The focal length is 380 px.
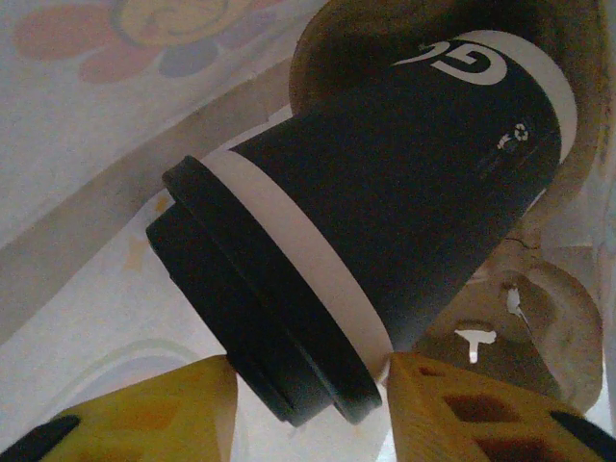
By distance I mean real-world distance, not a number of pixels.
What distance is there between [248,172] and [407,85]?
0.173 ft

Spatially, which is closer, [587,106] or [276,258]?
[276,258]

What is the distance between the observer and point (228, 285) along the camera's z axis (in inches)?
3.22

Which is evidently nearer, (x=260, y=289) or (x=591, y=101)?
(x=260, y=289)

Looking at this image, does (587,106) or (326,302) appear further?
(587,106)

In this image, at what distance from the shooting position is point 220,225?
7.7 cm

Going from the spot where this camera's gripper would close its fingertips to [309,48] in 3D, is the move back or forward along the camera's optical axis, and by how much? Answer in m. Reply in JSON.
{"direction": "forward", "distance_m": 0.039}

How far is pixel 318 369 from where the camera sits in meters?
0.074

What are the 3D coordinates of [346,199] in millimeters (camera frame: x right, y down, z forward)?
(9, -7, 83)

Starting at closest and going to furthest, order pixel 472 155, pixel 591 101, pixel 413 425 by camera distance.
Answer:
pixel 413 425, pixel 472 155, pixel 591 101

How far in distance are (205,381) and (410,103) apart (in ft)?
0.271

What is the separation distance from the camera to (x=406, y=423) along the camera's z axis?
7.6 cm

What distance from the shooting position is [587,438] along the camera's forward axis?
0.056 m

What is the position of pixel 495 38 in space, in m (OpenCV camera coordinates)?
(0.059, -0.060, 0.115)

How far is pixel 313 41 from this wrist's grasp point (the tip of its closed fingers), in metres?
0.108

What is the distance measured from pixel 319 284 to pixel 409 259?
22mm

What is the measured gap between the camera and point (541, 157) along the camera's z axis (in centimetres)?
10.9

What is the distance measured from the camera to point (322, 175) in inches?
3.32

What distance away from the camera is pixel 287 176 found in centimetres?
8.3

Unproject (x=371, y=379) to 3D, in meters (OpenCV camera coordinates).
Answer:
(0.014, 0.030, 0.078)

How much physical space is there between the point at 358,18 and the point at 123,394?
131mm

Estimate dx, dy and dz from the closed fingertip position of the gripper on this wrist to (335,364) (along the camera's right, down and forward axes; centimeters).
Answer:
(0.5, -0.9, -1.8)

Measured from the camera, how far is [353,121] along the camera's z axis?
93 millimetres

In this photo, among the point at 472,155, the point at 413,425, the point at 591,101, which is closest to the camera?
the point at 413,425

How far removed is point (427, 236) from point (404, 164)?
0.059ft

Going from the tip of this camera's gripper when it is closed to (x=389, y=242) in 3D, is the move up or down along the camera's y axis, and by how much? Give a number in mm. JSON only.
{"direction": "up", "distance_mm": 33}
